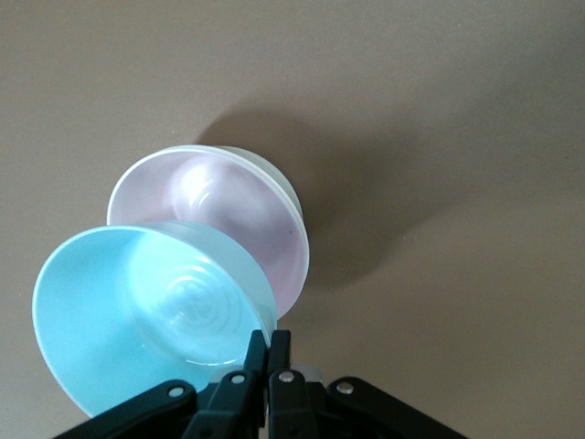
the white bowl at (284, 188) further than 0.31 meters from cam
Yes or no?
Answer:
no
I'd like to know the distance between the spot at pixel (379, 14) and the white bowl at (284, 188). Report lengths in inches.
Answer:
I get 4 inches.
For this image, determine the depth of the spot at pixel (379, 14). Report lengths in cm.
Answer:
Depth: 18 centimeters.
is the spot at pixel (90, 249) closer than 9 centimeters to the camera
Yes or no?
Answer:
no
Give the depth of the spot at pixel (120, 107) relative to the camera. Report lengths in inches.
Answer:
It's about 9 inches away.
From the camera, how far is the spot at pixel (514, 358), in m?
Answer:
Looks like 0.23 meters.
